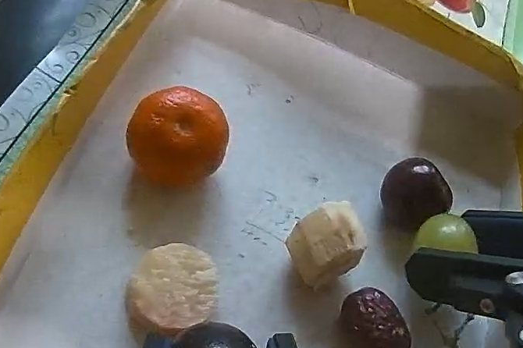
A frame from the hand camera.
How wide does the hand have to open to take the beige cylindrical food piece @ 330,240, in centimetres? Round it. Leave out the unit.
3
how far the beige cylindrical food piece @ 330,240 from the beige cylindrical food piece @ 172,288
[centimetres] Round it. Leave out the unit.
5
